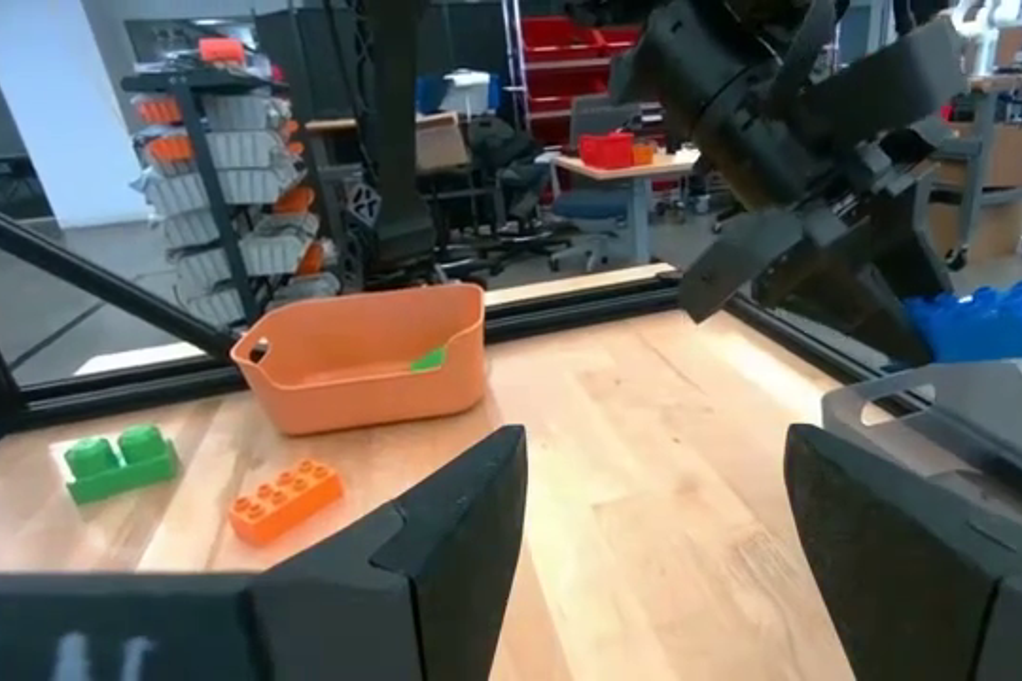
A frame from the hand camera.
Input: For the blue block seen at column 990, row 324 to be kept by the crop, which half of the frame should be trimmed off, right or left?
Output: Left
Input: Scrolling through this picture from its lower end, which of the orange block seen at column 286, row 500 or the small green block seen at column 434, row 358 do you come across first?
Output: The orange block
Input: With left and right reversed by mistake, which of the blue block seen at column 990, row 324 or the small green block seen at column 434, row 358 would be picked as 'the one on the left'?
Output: The blue block
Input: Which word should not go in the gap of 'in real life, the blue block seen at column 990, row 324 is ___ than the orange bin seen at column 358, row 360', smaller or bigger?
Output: Bigger
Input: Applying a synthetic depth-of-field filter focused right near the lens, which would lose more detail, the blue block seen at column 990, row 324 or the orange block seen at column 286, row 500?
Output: The orange block
